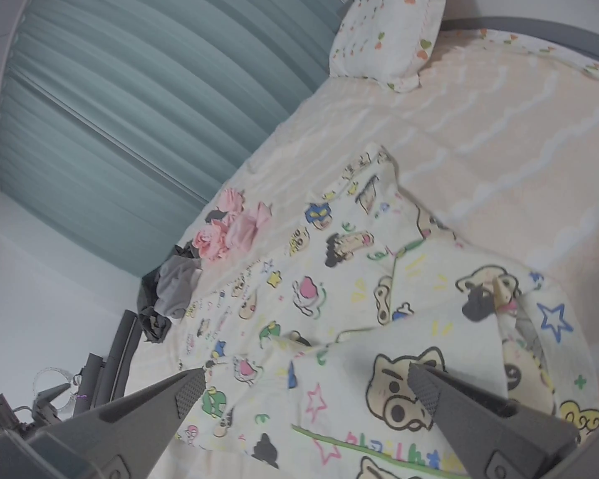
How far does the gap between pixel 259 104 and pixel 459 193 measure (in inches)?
56.75

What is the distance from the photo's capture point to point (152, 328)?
2.049 ft

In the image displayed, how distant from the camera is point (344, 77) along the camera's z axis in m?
0.681

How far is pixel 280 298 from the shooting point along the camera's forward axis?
275 mm

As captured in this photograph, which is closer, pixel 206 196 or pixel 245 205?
pixel 245 205

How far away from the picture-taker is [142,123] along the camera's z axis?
1.242 meters

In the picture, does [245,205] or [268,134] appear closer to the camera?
[245,205]

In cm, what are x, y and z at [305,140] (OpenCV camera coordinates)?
(1.7, -26.5, 55.8)

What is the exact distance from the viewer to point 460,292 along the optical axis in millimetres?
112

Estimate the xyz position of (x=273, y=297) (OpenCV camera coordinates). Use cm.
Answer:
(-3.6, 7.8, 28.6)

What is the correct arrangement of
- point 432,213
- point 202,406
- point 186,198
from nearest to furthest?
point 432,213, point 202,406, point 186,198

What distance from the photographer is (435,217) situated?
0.595ft

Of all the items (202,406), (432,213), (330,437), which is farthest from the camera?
(202,406)

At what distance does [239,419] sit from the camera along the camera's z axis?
0.174m

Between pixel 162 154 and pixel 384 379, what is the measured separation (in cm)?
185.2

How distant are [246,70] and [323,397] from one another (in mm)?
1564

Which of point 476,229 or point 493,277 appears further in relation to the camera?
point 476,229

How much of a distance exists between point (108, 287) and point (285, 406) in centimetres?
300.4

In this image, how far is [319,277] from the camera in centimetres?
24.2

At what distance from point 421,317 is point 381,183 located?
0.144 meters

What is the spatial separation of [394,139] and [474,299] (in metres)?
0.264

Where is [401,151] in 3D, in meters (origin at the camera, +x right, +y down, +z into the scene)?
(0.136, -0.121, 0.266)

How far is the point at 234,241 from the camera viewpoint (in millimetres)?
463
